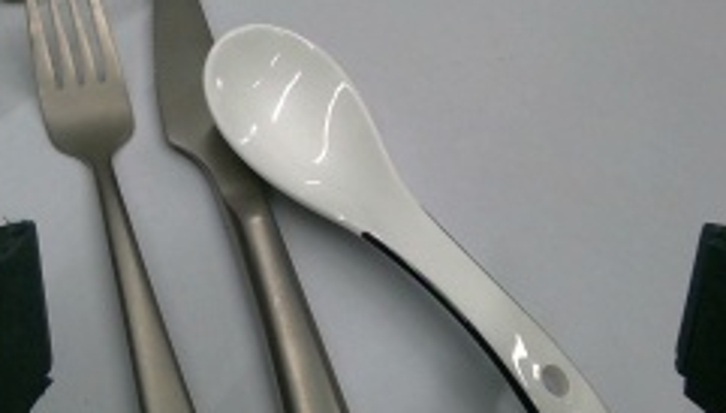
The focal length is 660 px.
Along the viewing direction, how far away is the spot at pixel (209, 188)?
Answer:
16.8 cm.
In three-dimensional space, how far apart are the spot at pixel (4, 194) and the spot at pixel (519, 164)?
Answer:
14.0 cm.
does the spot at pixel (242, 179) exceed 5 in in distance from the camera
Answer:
Yes.
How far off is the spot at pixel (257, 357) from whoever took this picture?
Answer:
14.1 cm.
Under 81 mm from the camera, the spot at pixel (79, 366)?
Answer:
No.
